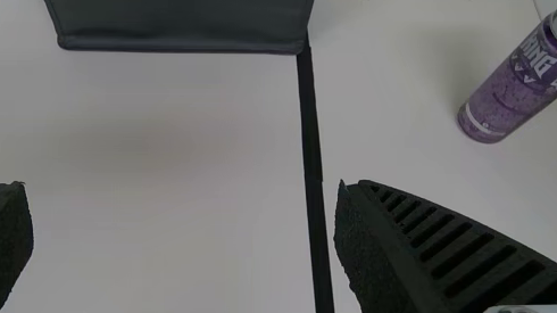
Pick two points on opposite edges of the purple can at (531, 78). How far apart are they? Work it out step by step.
True size ~ 5.8 cm
Edge pixels: (508, 56), (554, 99)
Size in the image = sqrt((554 - 508)**2 + (99 - 56)**2) = 63 px
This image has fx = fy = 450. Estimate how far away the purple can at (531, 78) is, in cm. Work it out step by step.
Distance = focal length * true size / size in the image = 450 * 5.8 / 63 = 41.4 cm
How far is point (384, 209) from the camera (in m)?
0.098
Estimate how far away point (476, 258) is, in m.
0.079
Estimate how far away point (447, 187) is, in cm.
47.4
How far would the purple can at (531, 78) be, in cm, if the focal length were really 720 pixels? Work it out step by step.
Distance = focal length * true size / size in the image = 720 * 5.8 / 63 = 66.3 cm
